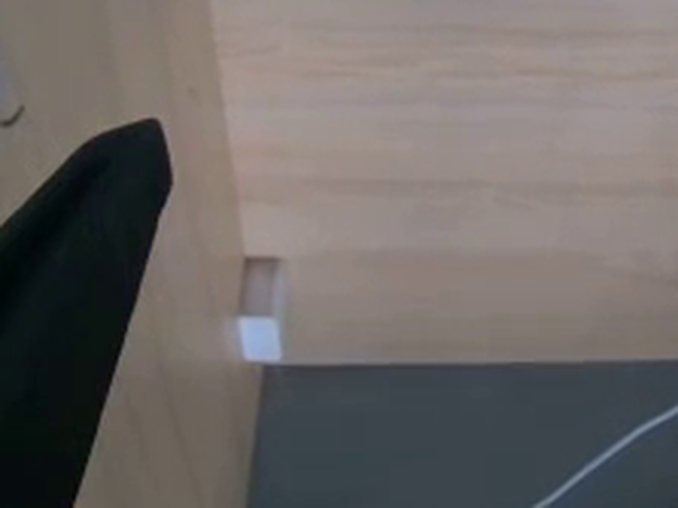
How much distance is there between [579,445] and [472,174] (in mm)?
382

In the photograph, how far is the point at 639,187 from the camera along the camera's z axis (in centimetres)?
102.2

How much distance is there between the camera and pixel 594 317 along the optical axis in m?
1.192

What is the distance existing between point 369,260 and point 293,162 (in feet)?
0.553

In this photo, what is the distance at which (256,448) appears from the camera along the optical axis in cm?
120.4

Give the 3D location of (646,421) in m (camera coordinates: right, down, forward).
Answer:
(0.377, 0.207, 1.193)

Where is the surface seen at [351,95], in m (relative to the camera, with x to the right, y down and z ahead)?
(0.014, -0.148, 0.941)

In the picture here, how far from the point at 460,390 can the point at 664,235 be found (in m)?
0.319

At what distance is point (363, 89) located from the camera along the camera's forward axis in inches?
36.91

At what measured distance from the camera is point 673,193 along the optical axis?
1029 mm

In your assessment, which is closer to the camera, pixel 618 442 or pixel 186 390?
pixel 186 390

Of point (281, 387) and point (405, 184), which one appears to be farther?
point (281, 387)

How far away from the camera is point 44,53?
47.3cm

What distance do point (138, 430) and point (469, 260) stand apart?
511mm

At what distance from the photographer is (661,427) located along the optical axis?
1.186 metres

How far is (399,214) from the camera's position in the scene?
1064mm

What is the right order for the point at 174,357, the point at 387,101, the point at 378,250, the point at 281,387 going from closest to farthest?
the point at 174,357 → the point at 387,101 → the point at 378,250 → the point at 281,387

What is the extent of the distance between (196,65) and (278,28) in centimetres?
10.0

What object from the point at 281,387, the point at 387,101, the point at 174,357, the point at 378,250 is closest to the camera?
the point at 174,357

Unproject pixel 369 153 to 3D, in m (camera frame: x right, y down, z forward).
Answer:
(0.033, -0.099, 0.999)

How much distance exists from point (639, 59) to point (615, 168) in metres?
0.143

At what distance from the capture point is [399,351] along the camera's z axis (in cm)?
125.1

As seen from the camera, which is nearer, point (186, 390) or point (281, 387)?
point (186, 390)
